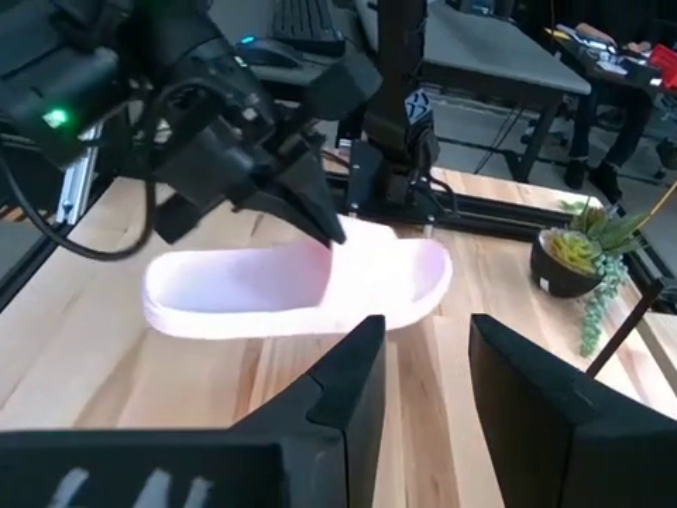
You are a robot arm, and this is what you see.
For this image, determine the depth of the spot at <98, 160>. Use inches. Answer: 23.8 inches
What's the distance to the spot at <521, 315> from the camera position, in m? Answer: 0.532 metres
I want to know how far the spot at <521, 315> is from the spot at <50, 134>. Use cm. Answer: 48.3 centimetres
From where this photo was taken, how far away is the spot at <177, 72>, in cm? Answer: 25.5 centimetres
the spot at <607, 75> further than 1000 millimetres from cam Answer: yep
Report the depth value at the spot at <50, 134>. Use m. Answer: 0.238 metres
